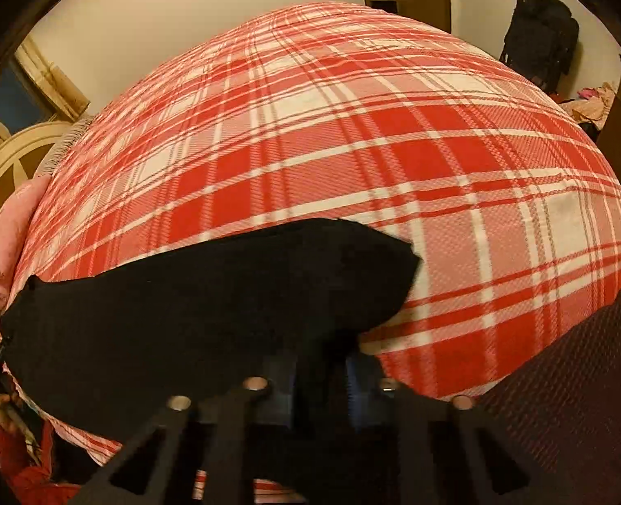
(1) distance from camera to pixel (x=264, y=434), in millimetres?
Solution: Approximately 60 millimetres.
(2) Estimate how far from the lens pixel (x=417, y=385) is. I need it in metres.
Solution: Approximately 0.10 metres.
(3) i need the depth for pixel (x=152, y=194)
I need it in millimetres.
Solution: Approximately 211 millimetres.
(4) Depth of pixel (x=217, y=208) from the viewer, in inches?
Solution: Approximately 7 inches.
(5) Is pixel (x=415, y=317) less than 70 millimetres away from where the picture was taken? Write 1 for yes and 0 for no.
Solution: 0
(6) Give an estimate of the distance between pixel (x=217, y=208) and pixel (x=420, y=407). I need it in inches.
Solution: Approximately 7 inches.
